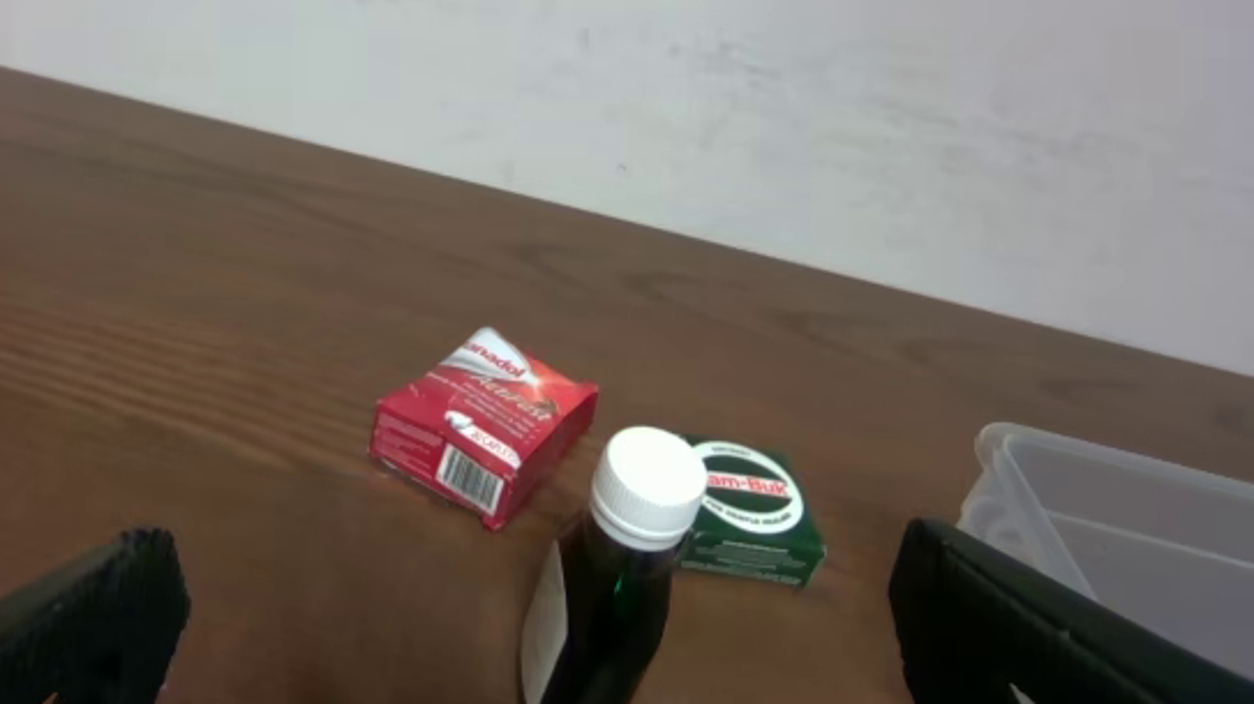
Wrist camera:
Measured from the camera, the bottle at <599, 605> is 21.5 centimetres away.
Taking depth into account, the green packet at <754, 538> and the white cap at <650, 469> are 13.8 centimetres apart.
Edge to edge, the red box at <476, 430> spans 7.0 centimetres.
